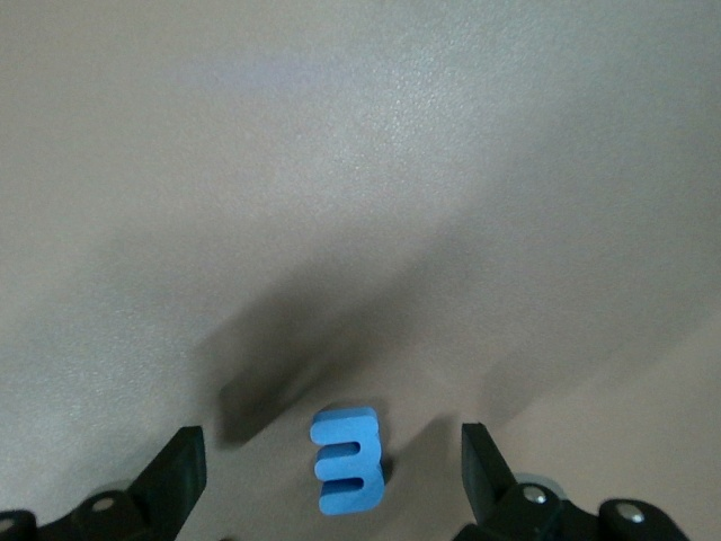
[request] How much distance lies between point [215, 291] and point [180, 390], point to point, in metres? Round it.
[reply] My estimate is 0.04 metres.
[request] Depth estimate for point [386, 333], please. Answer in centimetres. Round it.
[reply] It's about 16 centimetres away.
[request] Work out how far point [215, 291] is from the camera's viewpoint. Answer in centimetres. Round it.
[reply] Around 15 centimetres.
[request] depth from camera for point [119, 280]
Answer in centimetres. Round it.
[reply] Estimated at 15 centimetres.
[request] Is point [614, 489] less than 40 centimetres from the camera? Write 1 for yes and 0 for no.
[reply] 1
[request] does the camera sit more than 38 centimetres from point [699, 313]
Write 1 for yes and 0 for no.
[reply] 0
